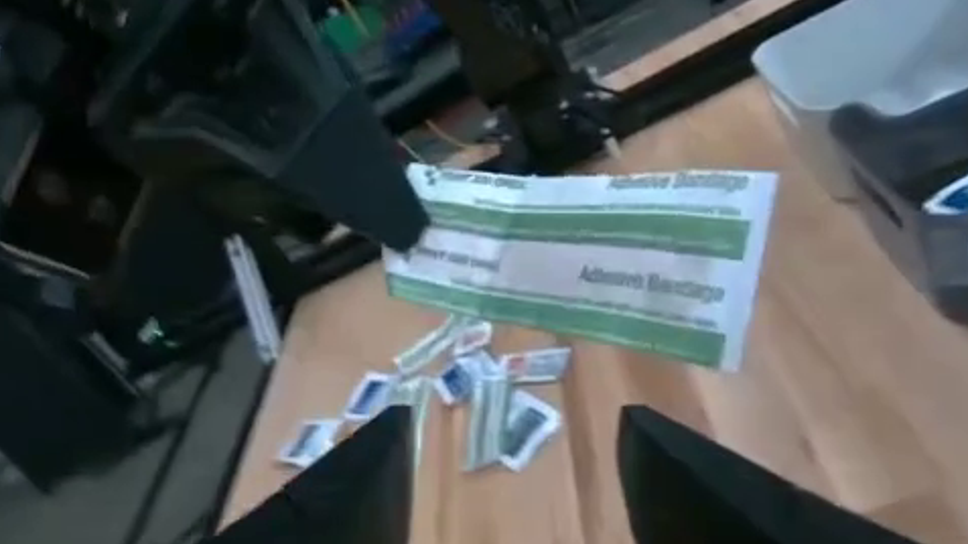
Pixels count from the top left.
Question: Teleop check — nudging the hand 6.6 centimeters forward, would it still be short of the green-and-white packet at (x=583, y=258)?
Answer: No

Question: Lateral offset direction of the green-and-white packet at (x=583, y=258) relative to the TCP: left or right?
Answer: The green-and-white packet at (x=583, y=258)? right.

